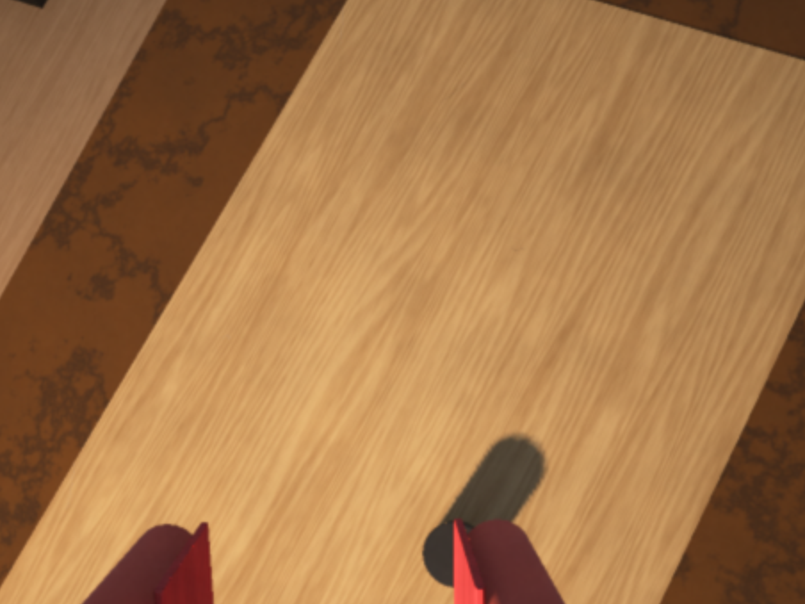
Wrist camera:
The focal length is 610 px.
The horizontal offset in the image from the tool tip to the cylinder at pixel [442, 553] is 0.041 m right.
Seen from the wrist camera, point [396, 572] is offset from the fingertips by 0.020 m right.
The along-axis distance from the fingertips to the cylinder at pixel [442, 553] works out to 0.174 m.
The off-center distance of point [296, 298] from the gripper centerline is 0.042 m left.
